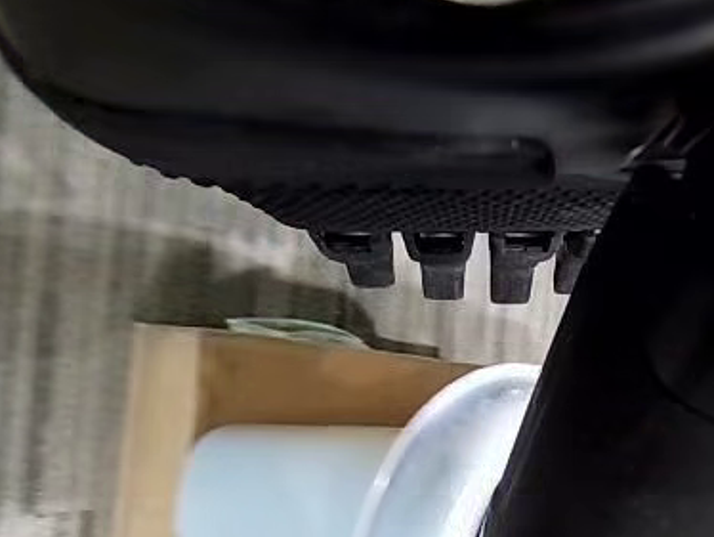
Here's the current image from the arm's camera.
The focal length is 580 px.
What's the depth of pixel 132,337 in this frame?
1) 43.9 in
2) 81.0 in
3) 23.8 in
3)

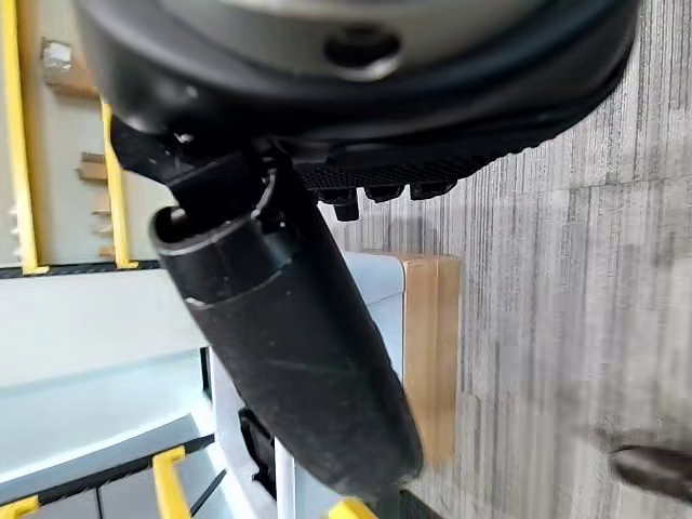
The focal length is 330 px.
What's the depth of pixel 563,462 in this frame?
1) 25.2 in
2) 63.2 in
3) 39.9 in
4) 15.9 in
1)

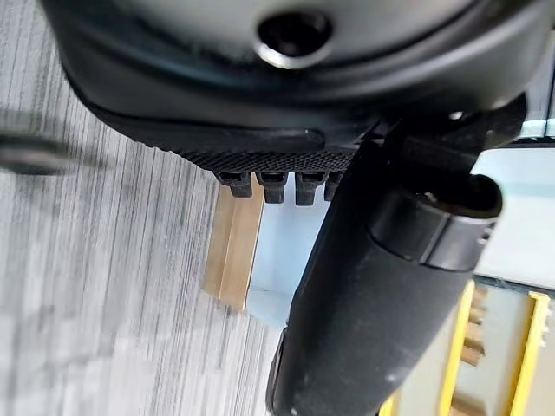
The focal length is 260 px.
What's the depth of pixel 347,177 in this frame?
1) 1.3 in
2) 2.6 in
2)

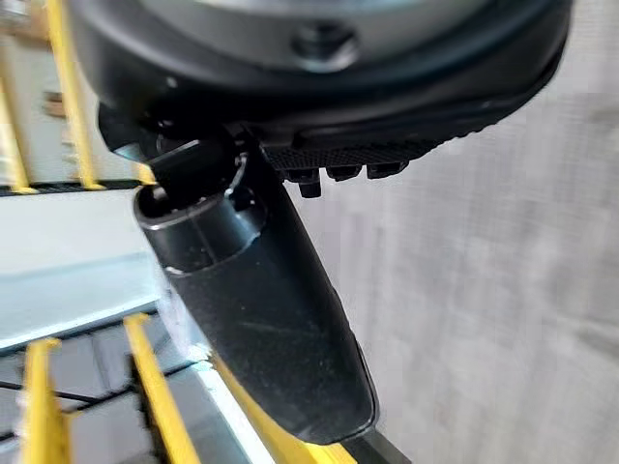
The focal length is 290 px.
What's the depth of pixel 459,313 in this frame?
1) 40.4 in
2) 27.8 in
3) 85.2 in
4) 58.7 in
2)

